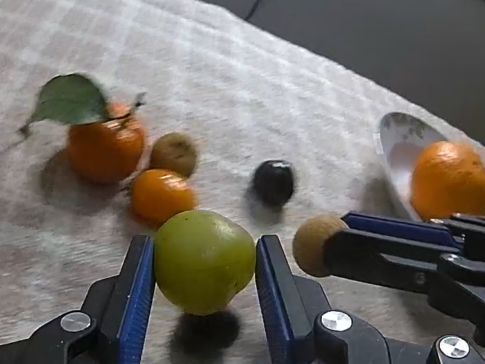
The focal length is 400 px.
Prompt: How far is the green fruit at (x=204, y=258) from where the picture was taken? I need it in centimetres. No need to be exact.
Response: About 11 centimetres.

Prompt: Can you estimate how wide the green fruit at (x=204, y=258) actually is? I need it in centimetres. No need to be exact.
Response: About 3 centimetres.

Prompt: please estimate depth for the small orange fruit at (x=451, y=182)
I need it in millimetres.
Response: About 235 millimetres.

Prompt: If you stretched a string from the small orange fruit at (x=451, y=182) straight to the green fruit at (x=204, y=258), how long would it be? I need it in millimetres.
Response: About 211 millimetres.

